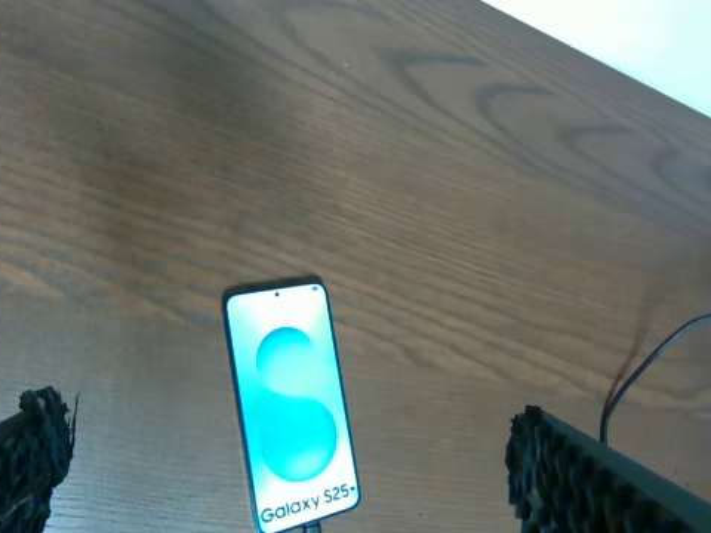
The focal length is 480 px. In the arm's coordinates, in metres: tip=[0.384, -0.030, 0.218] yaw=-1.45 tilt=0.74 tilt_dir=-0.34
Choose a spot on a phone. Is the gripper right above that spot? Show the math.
Phone: at (277, 313)
Spot straight below the gripper: (151, 385)
Gap right in the picture ≈ 0.078 m
Gap up in the picture ≈ 0.048 m
Picture right, in the arm's axes = (cos(yaw), sin(yaw)) = (cos(-1.45), sin(-1.45)) = (0.121, -0.993)
Picture up, in the arm's axes = (-sin(yaw), cos(yaw)) = (0.993, 0.121)
Move = gap right × picture right + gap up × picture up = 0.078 × (0.121, -0.993) + 0.048 × (0.993, 0.121) = (0.057, -0.072) m
Target = tip + move = (0.384, -0.030) + (0.057, -0.072) = (0.441, -0.102) m
Length of the move = √(0.057² + (-0.072)²) = 0.092 m
Lined up (within 0.02 m)? 0.092 ≥ 0.02, so no
